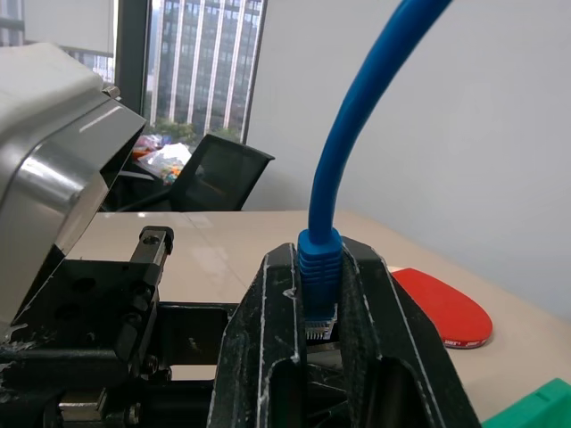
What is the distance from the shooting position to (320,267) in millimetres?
80

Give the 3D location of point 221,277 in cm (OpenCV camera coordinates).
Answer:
(-7.6, 8.0, 44.6)

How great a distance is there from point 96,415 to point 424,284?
1.712 ft

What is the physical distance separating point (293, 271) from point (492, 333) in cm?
49.2

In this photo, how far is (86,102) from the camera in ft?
0.270

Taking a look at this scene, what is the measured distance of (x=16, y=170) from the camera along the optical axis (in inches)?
2.51

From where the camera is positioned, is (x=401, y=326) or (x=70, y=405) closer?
(x=401, y=326)

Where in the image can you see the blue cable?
[342,148]

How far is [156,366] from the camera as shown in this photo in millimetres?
121

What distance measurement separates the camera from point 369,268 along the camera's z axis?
0.074 metres

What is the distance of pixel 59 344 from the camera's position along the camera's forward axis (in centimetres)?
8.6

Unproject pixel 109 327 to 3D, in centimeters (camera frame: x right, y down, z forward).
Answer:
(-4.7, 3.1, 9.4)

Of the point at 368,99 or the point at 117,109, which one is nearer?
the point at 368,99

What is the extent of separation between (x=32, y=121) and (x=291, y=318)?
61mm

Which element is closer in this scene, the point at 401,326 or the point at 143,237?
the point at 401,326

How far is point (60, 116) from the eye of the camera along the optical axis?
0.232 ft

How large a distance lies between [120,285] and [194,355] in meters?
0.039

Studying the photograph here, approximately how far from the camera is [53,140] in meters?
0.066
